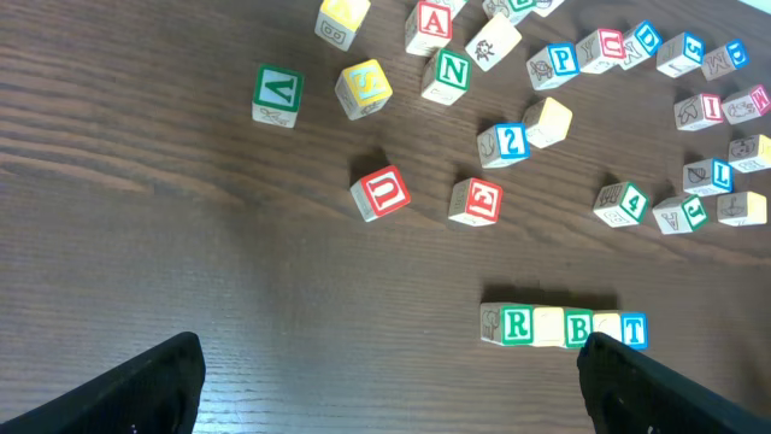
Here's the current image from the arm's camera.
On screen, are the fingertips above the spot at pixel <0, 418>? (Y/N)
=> Y.
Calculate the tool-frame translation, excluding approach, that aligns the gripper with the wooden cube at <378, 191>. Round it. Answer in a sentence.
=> Go 1 cm left and 3 cm down.
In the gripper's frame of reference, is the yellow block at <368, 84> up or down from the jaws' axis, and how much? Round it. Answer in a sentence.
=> Move 3 cm up.
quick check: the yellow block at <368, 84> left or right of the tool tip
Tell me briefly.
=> From what I can see, left.
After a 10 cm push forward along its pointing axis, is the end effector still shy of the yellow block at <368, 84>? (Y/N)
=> Y.
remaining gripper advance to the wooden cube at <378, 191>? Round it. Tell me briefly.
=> Still 19 cm.
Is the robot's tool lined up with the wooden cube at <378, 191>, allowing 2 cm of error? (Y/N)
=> N.
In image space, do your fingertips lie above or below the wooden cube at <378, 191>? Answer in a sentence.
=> In the shot, the fingertips are below the wooden cube at <378, 191>.
